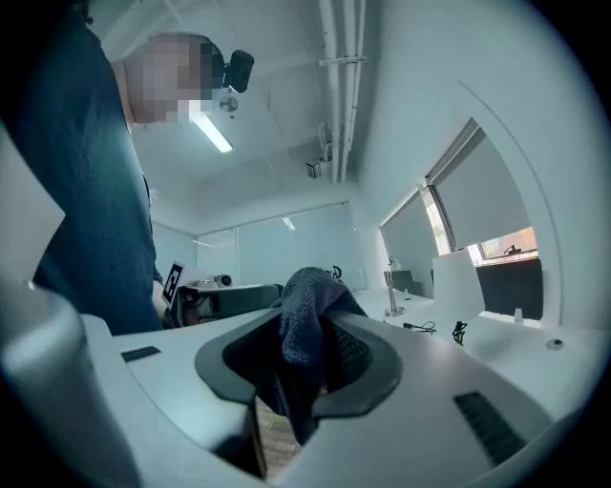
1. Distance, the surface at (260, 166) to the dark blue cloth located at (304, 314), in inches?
Close to 142.2 in.
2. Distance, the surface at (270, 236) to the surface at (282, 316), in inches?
Close to 109.7 in.
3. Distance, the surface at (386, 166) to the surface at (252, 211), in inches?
Close to 100.8 in.
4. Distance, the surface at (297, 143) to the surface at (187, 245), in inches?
Close to 133.5 in.
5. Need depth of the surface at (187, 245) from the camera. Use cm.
The depth is 287.3 cm.
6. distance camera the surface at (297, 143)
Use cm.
262.6 cm or so.
